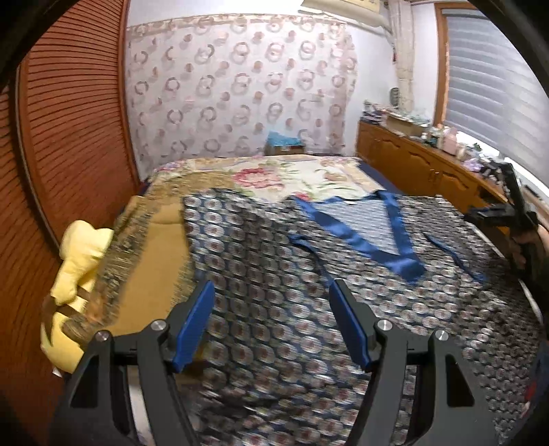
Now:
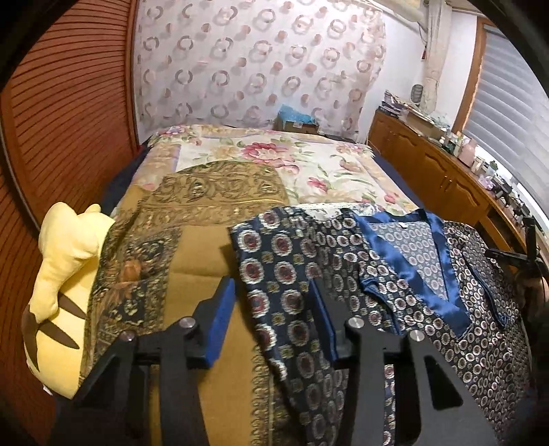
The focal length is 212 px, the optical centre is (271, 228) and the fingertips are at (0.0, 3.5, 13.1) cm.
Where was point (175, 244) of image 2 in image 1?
[156, 213]
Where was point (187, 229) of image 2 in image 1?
[164, 206]
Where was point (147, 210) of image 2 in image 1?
[142, 205]
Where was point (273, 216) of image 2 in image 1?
[211, 192]
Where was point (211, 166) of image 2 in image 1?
[184, 177]
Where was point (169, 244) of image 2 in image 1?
[152, 214]
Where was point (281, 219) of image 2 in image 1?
[218, 194]
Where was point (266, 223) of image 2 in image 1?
[206, 196]
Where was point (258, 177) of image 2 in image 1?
[215, 178]
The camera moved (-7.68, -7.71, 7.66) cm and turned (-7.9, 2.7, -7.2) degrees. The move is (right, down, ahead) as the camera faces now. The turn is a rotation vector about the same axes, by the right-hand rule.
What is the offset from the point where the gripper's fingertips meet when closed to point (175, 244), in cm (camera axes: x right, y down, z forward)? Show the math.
In image 1: (156, 213)
Lens distortion: too large to triangulate
Estimated depth: about 13.7 cm
Right of the camera: about -6.7 cm
Down from the camera: about 1.1 cm
From the fingertips = (right, down, depth) - fingertips = (-6.7, 1.1, 13.7) - (0.0, 3.5, 13.1) = (-6.7, -2.4, 0.6) cm
Would closing now pinch that exact spot? no
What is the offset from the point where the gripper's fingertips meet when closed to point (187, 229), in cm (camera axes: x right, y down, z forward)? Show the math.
In image 1: (164, 206)
Lens distortion: too large to triangulate
Estimated depth: about 15.0 cm
Right of the camera: about -6.4 cm
Down from the camera: about 0.1 cm
From the fingertips = (right, down, depth) - fingertips = (-6.4, 0.1, 15.0) - (0.0, 3.5, 13.1) = (-6.4, -3.4, 1.9) cm
Would closing now pinch that exact spot? no
